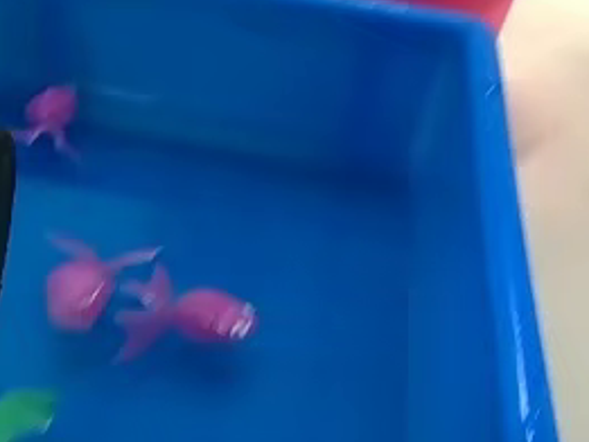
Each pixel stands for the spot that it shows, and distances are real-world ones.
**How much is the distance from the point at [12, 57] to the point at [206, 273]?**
0.121 metres

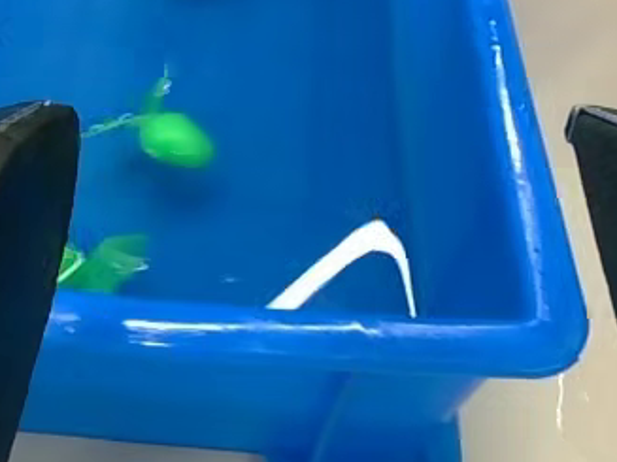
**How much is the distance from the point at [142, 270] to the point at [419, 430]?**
0.086 metres

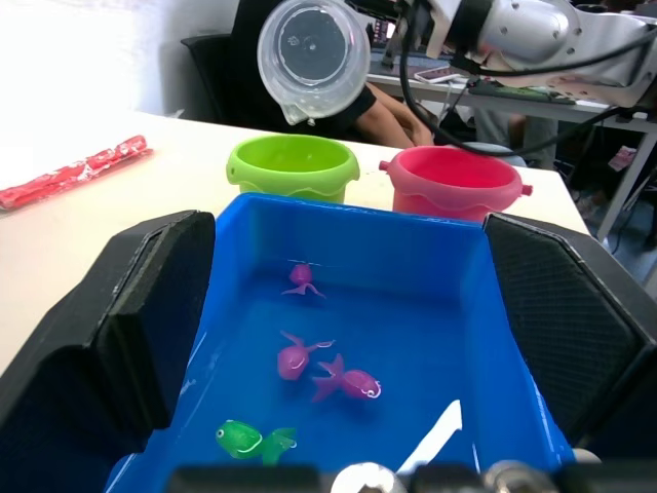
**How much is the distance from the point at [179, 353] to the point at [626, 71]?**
0.359 metres

